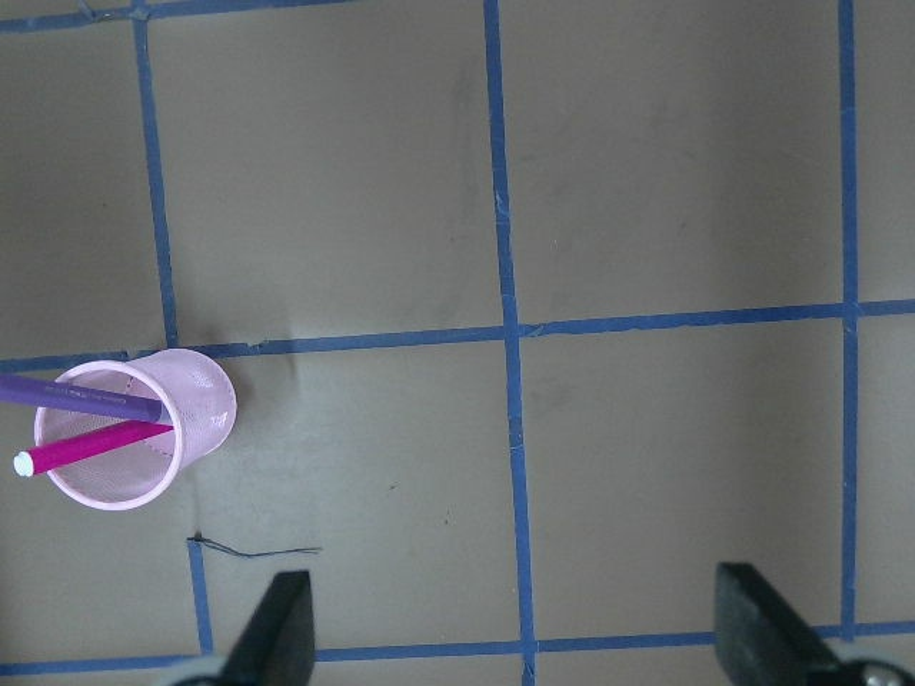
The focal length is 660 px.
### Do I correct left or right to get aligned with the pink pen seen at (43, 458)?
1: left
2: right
1: left

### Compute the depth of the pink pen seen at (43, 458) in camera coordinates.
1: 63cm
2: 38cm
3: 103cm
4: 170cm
2: 38cm

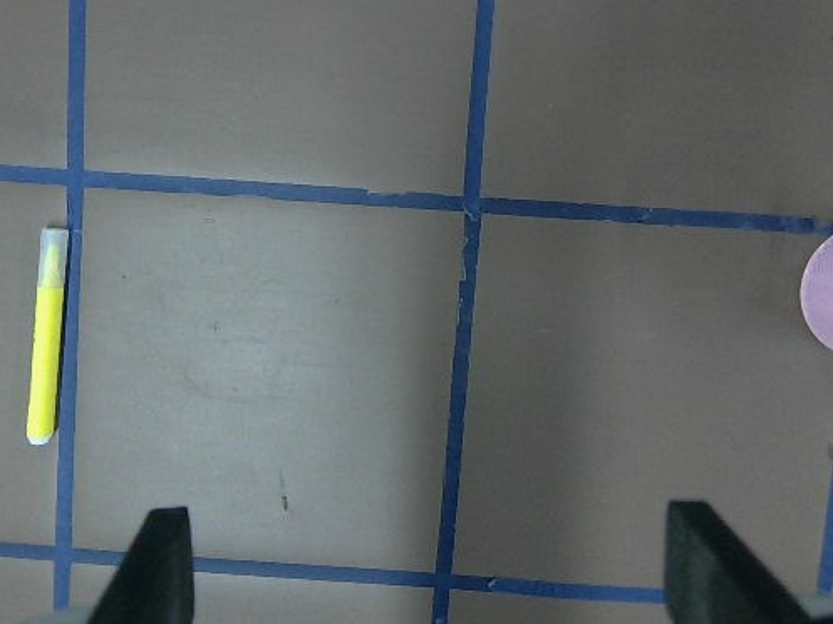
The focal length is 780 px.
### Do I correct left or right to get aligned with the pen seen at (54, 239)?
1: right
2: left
2: left

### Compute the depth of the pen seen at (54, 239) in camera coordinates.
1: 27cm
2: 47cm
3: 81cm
2: 47cm

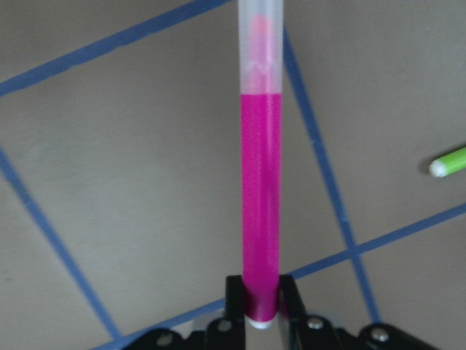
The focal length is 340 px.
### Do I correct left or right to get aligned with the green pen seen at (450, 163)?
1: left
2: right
2: right

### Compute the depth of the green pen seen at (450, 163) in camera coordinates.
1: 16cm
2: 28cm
2: 28cm

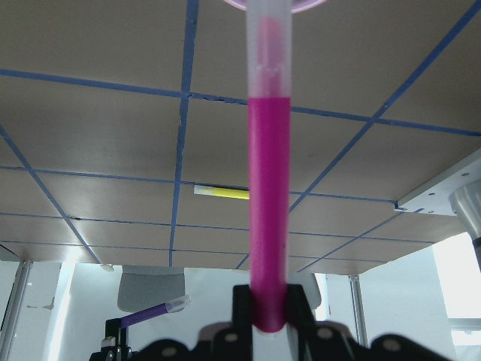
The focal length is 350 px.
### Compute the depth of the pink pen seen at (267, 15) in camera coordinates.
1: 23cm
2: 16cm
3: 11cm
3: 11cm

